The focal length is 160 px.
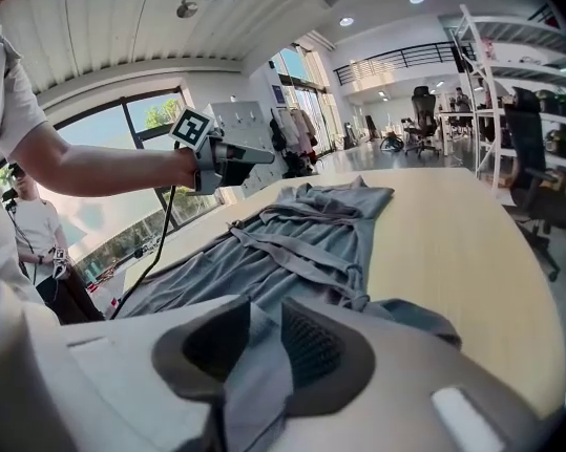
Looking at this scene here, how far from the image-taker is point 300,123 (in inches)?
118.29

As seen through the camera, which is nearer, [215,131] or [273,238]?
[215,131]

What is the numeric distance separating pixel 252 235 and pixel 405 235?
0.332 metres

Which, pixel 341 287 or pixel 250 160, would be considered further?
pixel 250 160

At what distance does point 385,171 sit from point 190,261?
78.7cm

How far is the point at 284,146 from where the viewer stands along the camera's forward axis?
291.5 centimetres

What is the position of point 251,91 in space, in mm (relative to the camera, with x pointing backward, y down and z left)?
(-2485, -2649, 554)

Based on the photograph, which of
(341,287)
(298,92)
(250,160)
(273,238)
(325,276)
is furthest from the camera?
(298,92)

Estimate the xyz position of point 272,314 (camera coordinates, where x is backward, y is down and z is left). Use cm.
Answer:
(-19.3, 11.6, 1.2)

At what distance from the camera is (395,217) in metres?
0.313

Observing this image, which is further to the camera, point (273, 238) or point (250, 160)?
point (273, 238)

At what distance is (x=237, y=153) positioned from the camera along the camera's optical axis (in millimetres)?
259

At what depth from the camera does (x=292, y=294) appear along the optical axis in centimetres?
21.6

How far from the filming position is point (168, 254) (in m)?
0.475

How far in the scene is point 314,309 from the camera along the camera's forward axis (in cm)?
8.3

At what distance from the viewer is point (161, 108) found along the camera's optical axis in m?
1.665

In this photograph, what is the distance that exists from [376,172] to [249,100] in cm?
302.9

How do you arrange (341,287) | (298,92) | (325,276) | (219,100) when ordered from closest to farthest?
(341,287) < (325,276) < (219,100) < (298,92)

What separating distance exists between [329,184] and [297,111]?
3238 mm

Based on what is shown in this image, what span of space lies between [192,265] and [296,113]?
363.9 centimetres

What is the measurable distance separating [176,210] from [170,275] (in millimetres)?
2306

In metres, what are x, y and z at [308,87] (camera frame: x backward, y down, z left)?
(-4.339, -4.693, -0.984)

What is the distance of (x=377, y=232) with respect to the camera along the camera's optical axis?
288 mm
